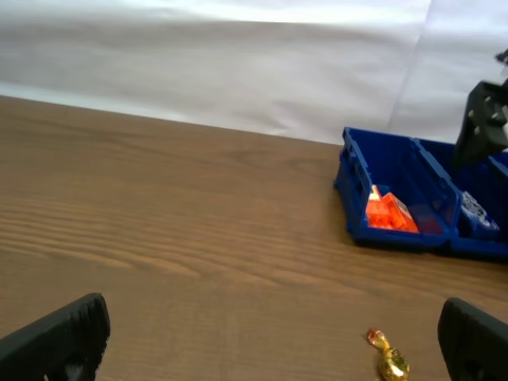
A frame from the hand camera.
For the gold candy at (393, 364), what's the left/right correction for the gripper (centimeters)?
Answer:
right: 8.9
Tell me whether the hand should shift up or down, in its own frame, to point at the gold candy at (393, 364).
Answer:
down
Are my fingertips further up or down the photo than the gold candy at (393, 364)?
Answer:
up
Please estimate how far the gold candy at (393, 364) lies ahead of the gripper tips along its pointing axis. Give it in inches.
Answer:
4.3
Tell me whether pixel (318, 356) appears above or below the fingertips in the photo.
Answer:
below
